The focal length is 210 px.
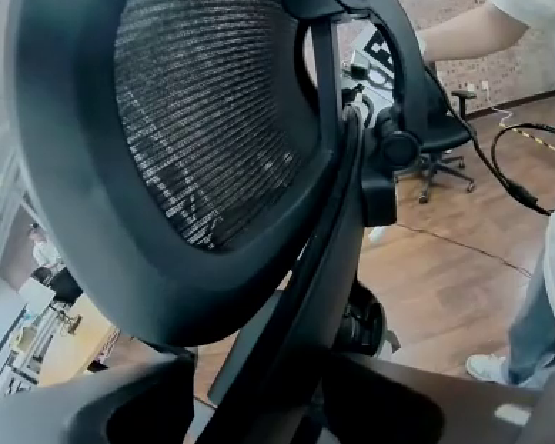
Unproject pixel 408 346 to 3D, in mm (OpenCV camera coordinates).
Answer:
(658, 584, 863)

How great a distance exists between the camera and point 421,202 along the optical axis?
1.545 m

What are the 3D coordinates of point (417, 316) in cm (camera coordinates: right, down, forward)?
(74.2, 46.8, 95.6)

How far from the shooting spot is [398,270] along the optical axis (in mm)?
1209

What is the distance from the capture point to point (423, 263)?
3.836 ft

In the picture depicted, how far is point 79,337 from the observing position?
75.1cm

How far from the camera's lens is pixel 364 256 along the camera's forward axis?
4.634 ft

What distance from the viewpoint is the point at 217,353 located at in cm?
131.4

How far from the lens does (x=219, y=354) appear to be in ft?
4.284

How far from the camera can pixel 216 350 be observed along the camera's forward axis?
134.1cm

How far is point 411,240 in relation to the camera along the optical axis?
133.1 centimetres

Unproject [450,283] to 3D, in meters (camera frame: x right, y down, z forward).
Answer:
(0.970, 0.310, 1.000)
